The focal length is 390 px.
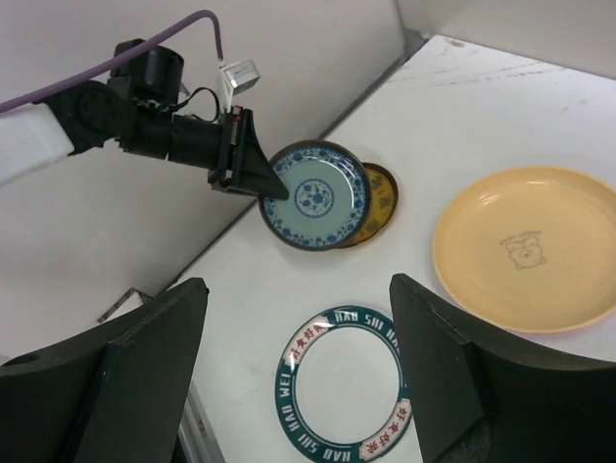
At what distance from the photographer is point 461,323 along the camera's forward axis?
93mm

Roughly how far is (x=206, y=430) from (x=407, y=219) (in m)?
0.39

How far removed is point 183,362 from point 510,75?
0.62 m

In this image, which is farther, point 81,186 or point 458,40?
point 458,40

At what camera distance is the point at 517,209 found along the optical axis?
449 millimetres

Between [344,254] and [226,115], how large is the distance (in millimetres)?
242

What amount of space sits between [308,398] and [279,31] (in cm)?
55.8

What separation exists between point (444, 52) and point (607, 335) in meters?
0.51

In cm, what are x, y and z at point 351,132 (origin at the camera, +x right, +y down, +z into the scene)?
(7.4, -17.0, 66.7)

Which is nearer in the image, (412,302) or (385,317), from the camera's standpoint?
(412,302)

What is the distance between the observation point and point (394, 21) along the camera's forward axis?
2.440ft

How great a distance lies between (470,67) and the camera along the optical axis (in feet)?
2.00

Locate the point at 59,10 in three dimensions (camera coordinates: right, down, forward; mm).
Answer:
(-304, -270, 472)

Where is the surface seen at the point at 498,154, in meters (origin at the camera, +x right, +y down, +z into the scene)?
(0.253, -0.102, 0.508)

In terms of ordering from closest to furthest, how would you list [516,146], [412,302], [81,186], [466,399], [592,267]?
[466,399], [412,302], [592,267], [516,146], [81,186]

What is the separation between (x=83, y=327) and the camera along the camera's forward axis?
2.387ft

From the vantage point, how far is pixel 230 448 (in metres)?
0.48

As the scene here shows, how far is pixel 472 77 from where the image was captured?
598 mm

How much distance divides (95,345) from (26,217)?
2.029ft

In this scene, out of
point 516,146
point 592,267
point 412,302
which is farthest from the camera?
point 516,146

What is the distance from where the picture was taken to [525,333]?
1.229 feet

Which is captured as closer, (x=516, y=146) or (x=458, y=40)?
(x=516, y=146)

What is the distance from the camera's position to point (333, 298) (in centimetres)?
52.0
